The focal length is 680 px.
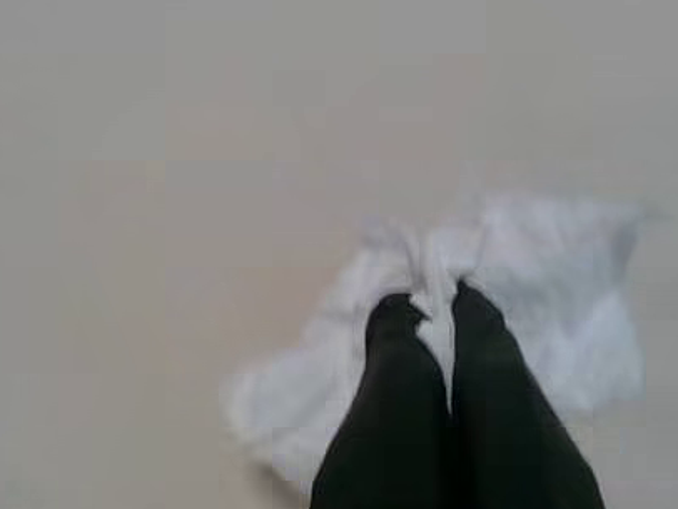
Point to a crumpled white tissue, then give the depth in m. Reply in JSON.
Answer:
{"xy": [565, 292], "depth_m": 0.115}

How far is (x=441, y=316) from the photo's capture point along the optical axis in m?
0.088

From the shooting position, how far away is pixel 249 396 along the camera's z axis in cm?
12.3

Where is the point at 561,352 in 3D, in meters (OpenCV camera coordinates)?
(0.038, 0.017, 0.114)

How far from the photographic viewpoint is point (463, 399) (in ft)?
0.237

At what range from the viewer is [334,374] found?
0.366 ft

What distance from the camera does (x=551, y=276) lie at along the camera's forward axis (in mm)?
114

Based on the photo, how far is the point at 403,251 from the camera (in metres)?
0.112

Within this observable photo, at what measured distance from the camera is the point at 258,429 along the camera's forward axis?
12.1 cm

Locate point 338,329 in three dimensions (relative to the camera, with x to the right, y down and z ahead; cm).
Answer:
(0.0, 1.2, 11.4)

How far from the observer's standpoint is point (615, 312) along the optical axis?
12.5 centimetres

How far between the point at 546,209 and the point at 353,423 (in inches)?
2.67
